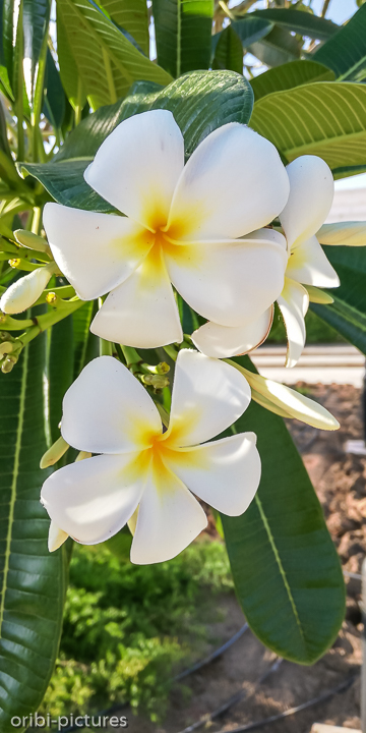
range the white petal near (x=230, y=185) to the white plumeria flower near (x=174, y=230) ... 27 millimetres
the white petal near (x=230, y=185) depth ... 236 millimetres
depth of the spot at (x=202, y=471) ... 273 millimetres
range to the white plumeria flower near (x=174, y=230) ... 252 millimetres
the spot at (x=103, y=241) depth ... 240 millimetres
